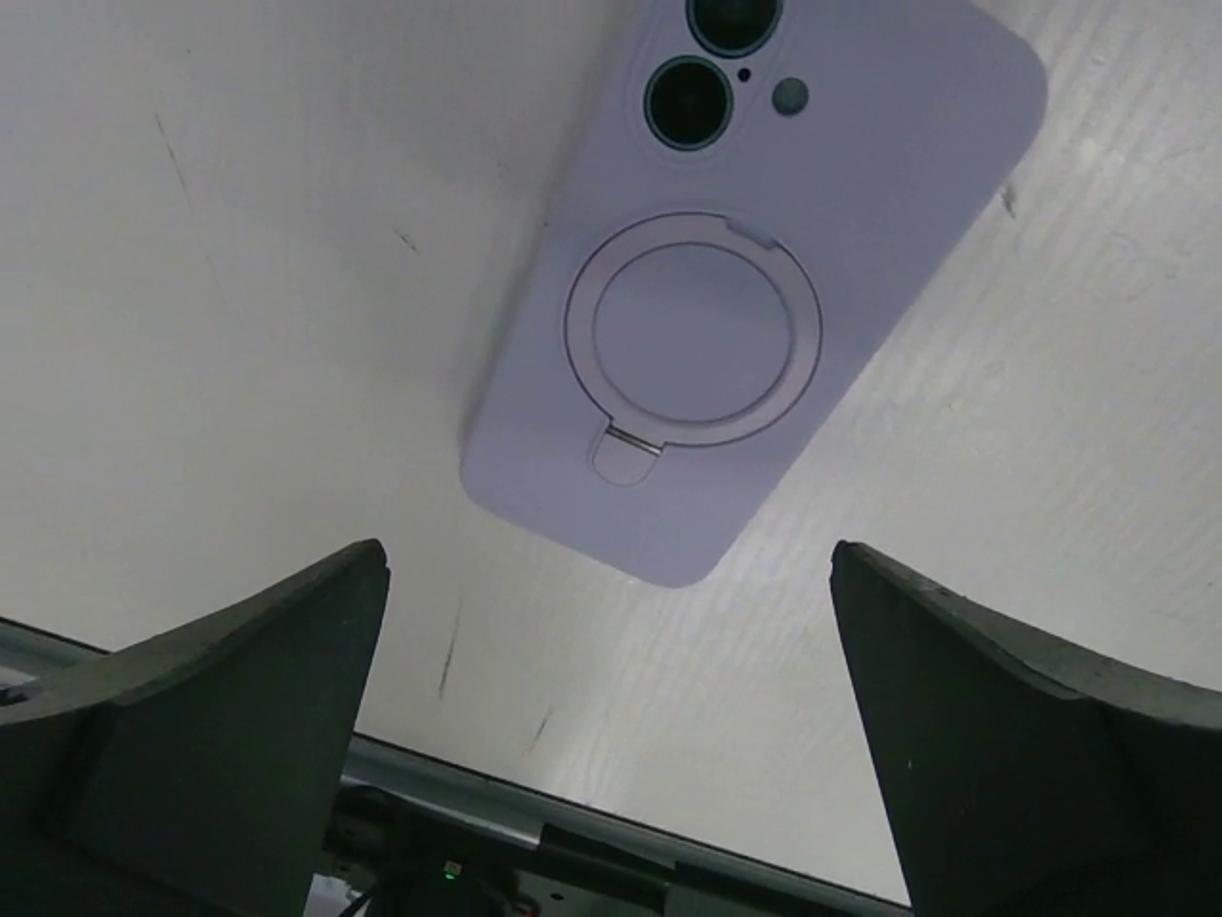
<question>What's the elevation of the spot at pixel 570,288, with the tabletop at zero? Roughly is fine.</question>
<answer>0 cm</answer>
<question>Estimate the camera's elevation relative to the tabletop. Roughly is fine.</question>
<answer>16 cm</answer>
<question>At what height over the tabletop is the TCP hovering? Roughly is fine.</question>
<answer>5 cm</answer>
